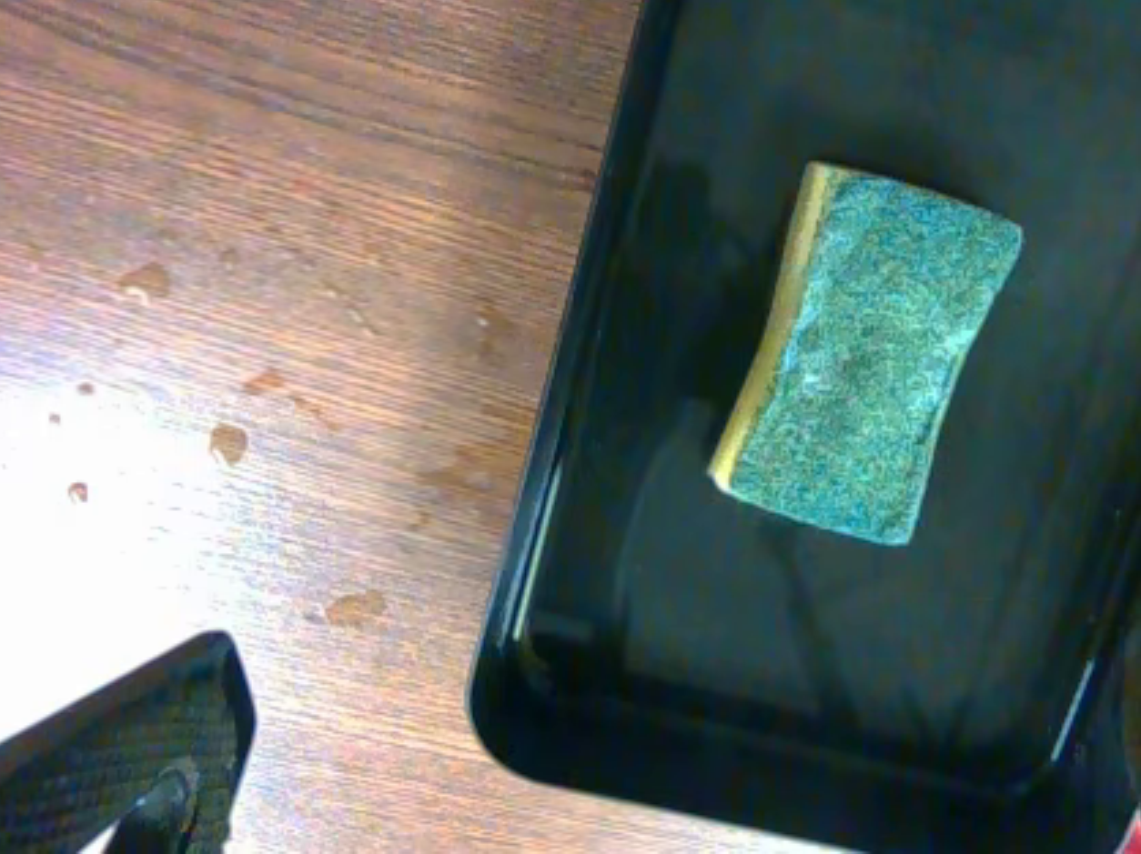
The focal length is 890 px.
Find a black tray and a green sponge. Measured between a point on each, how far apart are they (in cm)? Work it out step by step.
Black tray: at (1134, 64), depth ≈ 24.8 cm
Green sponge: at (902, 255), depth ≈ 23.1 cm
Difference across the image ≈ 9.0 cm
Depth difference = 24.8 - 23.1 = 1.7 cm
Total distance = √(difference across the image² + depth difference²) = √(9.0² + 1.7²) = 9.2 cm
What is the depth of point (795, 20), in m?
0.243
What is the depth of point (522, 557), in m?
0.265
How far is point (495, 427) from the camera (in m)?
0.262
